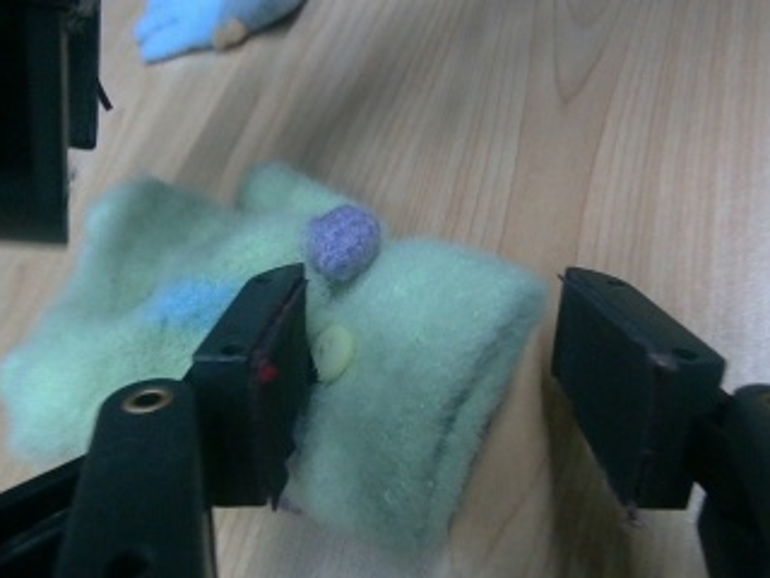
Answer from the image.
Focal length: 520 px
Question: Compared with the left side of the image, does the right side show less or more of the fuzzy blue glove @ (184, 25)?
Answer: Less.

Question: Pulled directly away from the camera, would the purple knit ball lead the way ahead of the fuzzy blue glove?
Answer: No.

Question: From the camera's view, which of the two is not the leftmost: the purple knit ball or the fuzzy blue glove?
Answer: The purple knit ball.

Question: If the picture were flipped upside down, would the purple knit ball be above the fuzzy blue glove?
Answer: Yes.

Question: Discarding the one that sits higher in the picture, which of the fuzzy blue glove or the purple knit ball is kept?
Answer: The purple knit ball.

